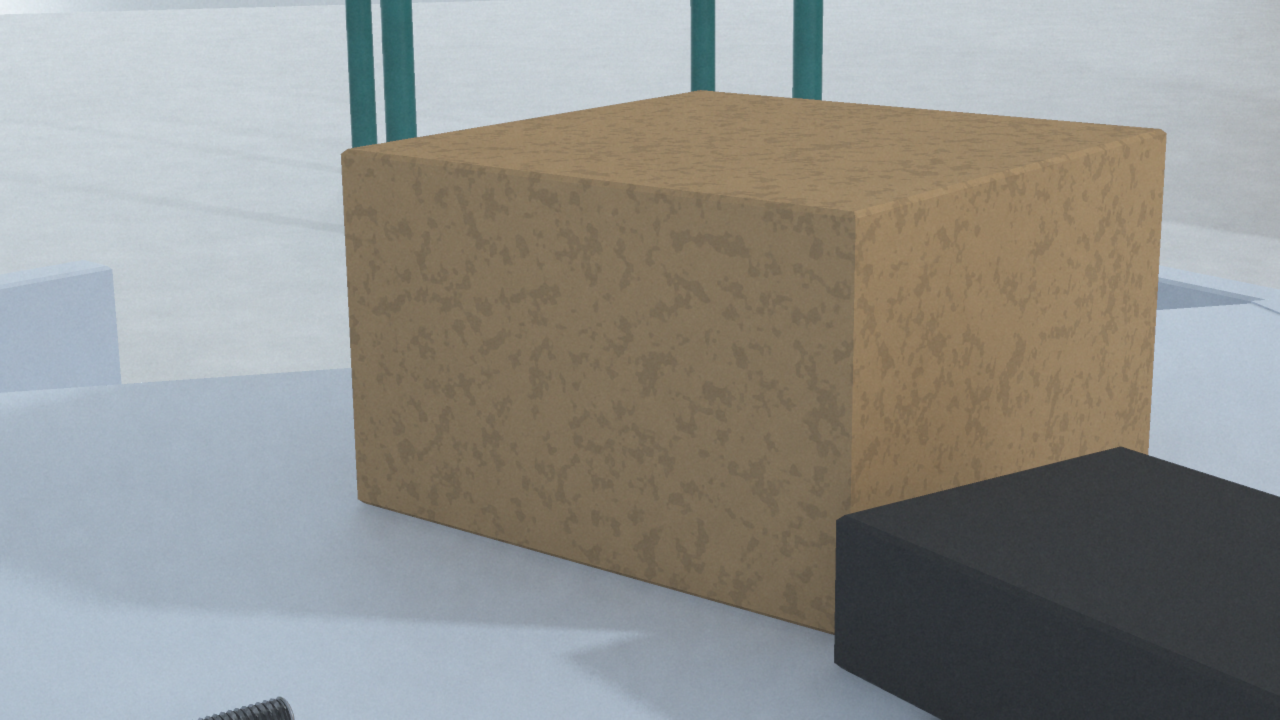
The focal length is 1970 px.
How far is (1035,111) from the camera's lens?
258.7 centimetres

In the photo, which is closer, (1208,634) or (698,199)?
(1208,634)

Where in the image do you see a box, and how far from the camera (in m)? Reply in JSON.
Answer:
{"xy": [741, 325], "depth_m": 0.282}

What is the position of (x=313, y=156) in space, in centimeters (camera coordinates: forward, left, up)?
(227.3, 37.7, 23.5)

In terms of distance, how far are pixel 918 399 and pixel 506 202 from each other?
0.234ft

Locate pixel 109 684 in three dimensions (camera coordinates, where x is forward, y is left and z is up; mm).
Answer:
(270, 73, -45)

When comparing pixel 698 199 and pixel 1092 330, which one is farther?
pixel 1092 330

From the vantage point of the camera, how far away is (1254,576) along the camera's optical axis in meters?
0.243

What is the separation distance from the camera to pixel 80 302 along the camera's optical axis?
1.767 feet

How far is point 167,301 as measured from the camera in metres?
1.550

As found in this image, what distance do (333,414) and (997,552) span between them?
0.182 m

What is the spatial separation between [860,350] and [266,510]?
0.120m

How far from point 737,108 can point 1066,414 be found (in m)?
0.090

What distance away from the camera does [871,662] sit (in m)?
0.266

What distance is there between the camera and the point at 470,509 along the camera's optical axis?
0.326 metres

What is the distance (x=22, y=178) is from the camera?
7.027 feet

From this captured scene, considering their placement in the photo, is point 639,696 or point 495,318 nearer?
point 639,696

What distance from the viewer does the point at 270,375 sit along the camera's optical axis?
428 millimetres
